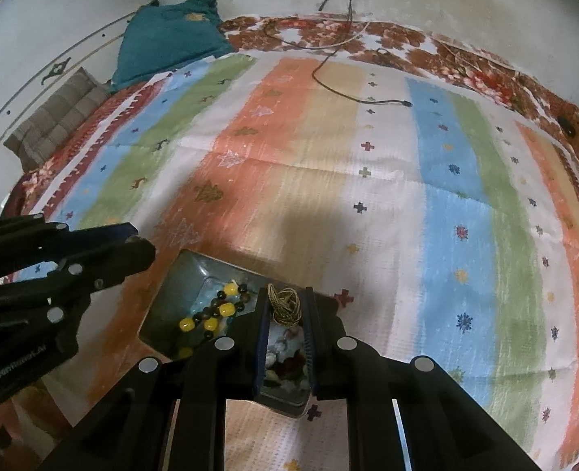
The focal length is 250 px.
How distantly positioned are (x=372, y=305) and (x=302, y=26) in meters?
0.886

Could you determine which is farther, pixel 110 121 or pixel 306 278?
pixel 110 121

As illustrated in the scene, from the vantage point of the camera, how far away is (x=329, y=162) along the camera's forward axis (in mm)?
327

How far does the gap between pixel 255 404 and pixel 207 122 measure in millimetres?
422

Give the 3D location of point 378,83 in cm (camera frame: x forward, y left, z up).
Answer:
(44.8, -19.2, 33.1)

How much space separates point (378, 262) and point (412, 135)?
9.64 inches

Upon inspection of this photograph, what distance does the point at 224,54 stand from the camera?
0.585 m

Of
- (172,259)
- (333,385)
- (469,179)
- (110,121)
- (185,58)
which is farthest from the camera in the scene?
(185,58)

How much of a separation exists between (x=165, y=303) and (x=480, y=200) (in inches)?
16.02

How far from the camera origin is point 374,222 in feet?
0.903

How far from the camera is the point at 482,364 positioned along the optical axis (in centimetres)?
17.8

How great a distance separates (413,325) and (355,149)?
0.814 ft

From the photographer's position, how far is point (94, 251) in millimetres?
87

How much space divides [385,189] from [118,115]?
0.629 m

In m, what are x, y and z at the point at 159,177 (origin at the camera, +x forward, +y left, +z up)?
(0.331, 0.193, 0.087)

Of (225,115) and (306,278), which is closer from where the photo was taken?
(306,278)

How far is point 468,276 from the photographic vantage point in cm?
23.2

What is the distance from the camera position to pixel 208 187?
31.2 centimetres

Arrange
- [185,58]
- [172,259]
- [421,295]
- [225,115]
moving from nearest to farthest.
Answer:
1. [421,295]
2. [172,259]
3. [225,115]
4. [185,58]

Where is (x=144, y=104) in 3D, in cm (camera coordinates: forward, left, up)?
(47.8, 35.9, 32.4)

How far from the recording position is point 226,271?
0.207 m

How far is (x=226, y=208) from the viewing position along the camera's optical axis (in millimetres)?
294

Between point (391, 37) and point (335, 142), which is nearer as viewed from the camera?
point (335, 142)
